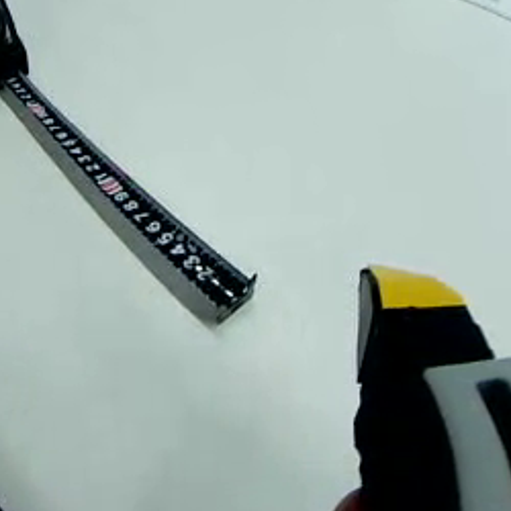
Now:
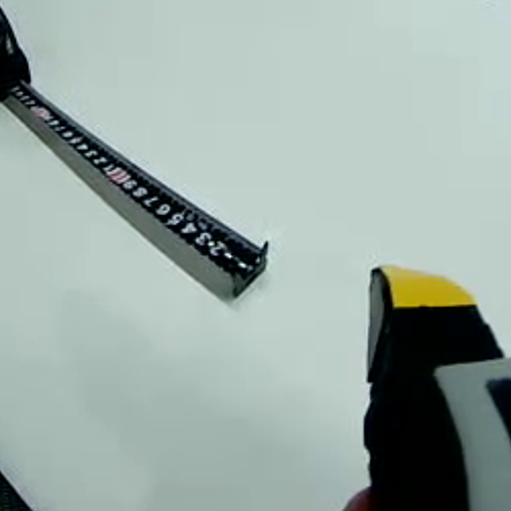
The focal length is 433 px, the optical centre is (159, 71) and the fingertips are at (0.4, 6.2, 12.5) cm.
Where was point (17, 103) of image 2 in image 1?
[12, 96]
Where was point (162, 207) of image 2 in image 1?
[152, 224]
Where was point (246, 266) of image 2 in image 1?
[232, 296]
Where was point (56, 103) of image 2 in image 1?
[51, 99]
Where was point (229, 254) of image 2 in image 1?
[217, 281]
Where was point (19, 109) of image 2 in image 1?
[14, 103]
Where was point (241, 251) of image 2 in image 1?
[228, 279]
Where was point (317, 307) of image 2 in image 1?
[301, 339]
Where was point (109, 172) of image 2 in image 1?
[101, 181]
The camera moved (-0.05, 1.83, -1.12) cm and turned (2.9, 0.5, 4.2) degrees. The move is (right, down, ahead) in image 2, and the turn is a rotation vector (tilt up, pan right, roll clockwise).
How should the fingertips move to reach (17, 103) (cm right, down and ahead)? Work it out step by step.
Same point in image 1: (12, 96)
Lens distortion: small
With the camera's turn undone = (12, 96) rotated by (-2.9, -0.5, -4.2) degrees = (10, 129)
Disparity in y = 129 - 103 = 26 px
Pixels from centre = 129 - 71 = 58 px
Depth = (focal length * move down - pixels from centre * move ahead) / disparity = (433 * 1.83 - 58 * (-1.12)) / 26 = (792.39 - (-64.96)) / 26 = 857.35 / 26 = 33.0 cm
Right of the camera: about -11.3 cm
Down from the camera: about 2.5 cm
Offset = (right, down, depth) - fingertips = (-11.3, 2.5, 33.0) - (0.4, 6.2, 12.5) = (-11.7, -3.7, 20.5) cm
If I closed now, would that point be between the fingertips? no
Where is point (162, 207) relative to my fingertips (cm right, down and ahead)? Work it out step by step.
Same point in image 1: (152, 224)
Lens distortion: small
With the camera's turn undone = (152, 224) rotated by (-2.9, -0.5, -4.2) degrees = (160, 249)
Disparity in y = 249 - 207 = 42 px
Pixels from centre = 249 - 71 = 178 px
Depth = (focal length * move down - pixels from centre * move ahead) / disparity = (433 * 1.83 - 178 * (-1.12)) / 42 = (792.39 - (-199.36)) / 42 = 991.75 / 42 = 23.6 cm
Right of the camera: about 0.2 cm
Down from the camera: about 7.7 cm
Offset = (right, down, depth) - fingertips = (0.2, 7.7, 23.6) - (0.4, 6.2, 12.5) = (-0.2, 1.5, 11.1) cm
If I closed now, would that point be between the fingertips? no
